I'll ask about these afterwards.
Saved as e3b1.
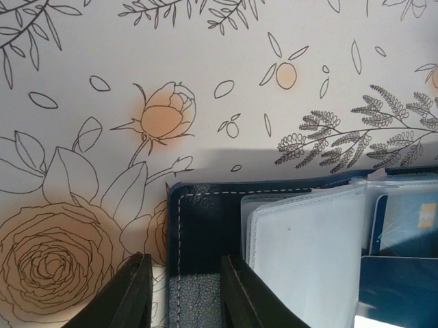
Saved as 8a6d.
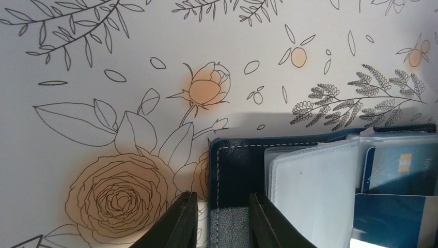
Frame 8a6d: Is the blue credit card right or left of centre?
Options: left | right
right
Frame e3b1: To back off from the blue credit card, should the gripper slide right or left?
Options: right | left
left
